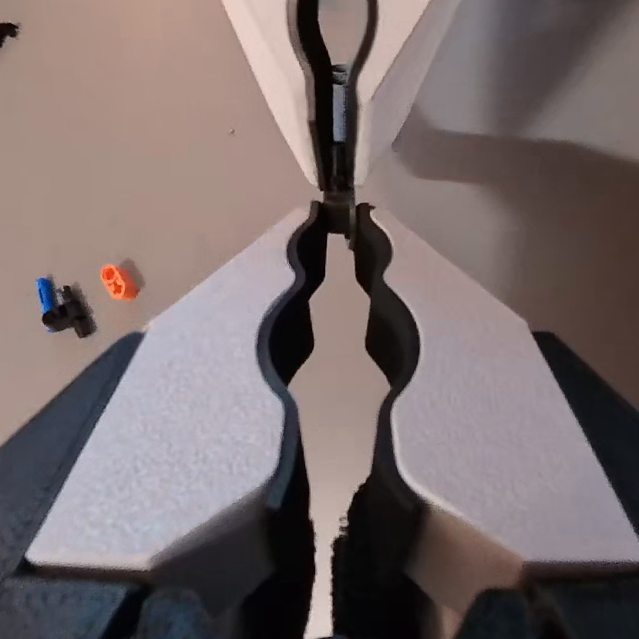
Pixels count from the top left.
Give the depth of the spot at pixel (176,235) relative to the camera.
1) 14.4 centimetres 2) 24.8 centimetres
2)
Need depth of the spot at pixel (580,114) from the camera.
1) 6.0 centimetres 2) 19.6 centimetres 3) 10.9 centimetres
2)
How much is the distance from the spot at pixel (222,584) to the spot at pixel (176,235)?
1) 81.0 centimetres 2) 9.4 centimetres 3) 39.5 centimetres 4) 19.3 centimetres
4)
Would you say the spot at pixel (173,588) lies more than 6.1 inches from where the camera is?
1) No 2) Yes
1)
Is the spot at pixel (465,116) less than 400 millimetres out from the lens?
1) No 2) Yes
2)
